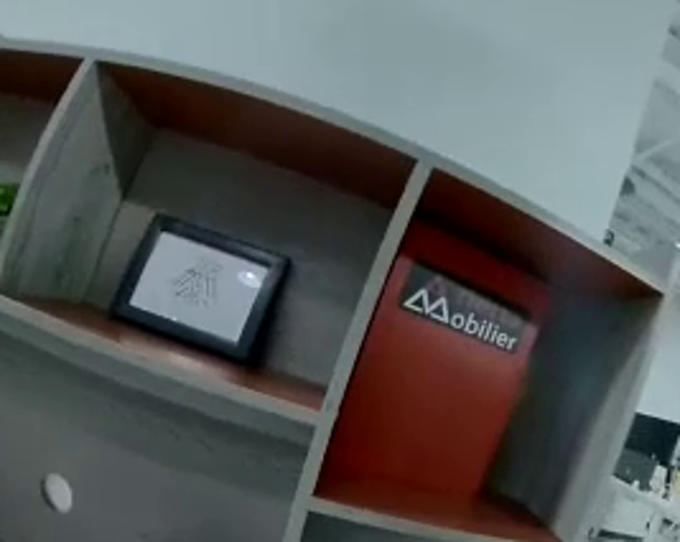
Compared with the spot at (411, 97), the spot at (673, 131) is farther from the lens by 121 cm.
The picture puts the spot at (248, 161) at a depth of 45 cm.
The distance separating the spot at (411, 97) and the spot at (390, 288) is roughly 25 cm.
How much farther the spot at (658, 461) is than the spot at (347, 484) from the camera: 161 cm.
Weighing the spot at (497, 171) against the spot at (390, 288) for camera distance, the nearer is the spot at (390, 288).
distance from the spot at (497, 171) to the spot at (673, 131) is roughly 214 cm
